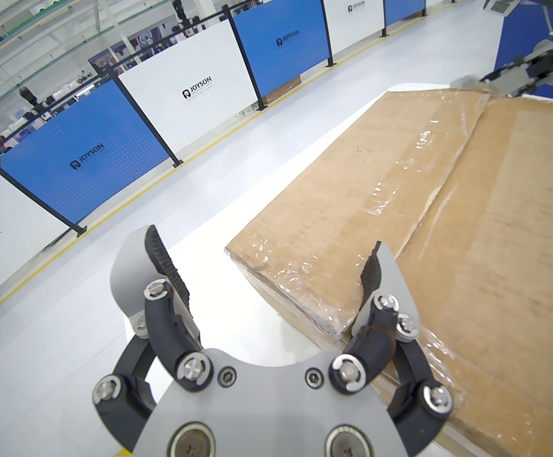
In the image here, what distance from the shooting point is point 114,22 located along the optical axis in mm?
4262

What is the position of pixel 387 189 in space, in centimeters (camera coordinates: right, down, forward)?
(7.9, -2.9, 13.5)

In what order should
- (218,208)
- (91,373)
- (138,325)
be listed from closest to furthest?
(138,325)
(91,373)
(218,208)

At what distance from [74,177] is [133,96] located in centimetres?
106.9

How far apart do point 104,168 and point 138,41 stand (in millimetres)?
4967

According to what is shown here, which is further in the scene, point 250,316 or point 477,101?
point 250,316

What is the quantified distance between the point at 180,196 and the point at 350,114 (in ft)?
6.28

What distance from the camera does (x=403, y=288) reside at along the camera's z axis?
0.08 metres

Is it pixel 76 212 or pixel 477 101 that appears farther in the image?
pixel 76 212

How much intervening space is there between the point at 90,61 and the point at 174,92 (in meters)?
4.29

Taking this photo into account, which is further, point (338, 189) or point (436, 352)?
point (338, 189)

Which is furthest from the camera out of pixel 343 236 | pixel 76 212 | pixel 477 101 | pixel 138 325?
pixel 76 212

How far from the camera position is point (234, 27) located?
2289mm

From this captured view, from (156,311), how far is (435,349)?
4.35 inches

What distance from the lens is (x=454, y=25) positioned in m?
2.93

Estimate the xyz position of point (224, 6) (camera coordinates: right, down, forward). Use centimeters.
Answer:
(-49.2, -254.8, 215.0)

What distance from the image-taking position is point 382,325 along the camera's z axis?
0.236 feet

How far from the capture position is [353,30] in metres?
3.14

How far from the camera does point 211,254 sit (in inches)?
16.14

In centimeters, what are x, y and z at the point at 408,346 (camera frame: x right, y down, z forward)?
(5.4, 4.3, 7.6)

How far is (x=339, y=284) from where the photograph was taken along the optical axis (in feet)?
0.35

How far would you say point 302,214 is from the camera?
0.14 meters

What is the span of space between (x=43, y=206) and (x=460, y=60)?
15.979ft
